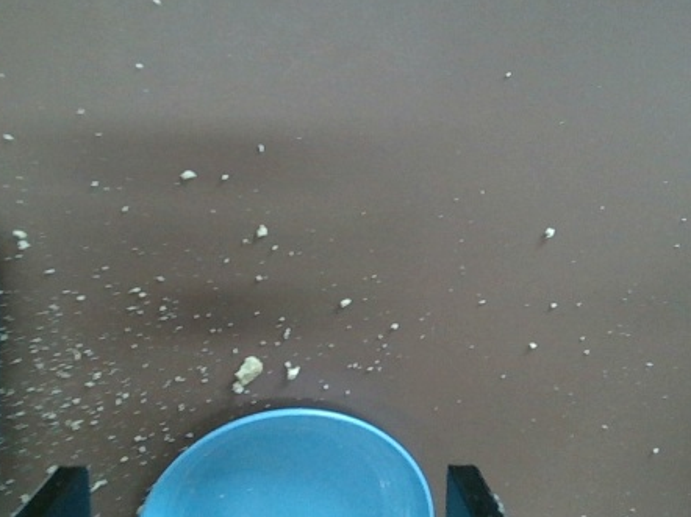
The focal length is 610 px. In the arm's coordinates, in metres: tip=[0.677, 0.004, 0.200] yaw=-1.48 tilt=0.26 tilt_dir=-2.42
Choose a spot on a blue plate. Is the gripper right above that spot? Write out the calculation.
Blue plate: pixel (294, 513)
Going straight down, the gripper lands at: (235, 253)
Offset right in the picture ≈ 0.028 m
Offset up in the picture ≈ -0.184 m
Picture right, in the arm's axes = (cos(yaw), sin(yaw)) = (cos(-1.48), sin(-1.48)) = (0.091, -0.996)
Picture up, in the arm's axes = (-sin(yaw), cos(yaw)) = (0.996, 0.091)
Move = offset right · picture right + offset up · picture up = 0.028 · (0.091, -0.996) + (-0.184) · (0.996, 0.091) = (-0.181, -0.045) m
Goal = tip + move = (0.677, 0.004) + (-0.181, -0.045) = (0.496, -0.041) m
Distance to move = √((-0.181)² + (-0.045)²) = 0.187 m
Lined up (within 0.02 m)? 0.187 ≥ 0.02, so no
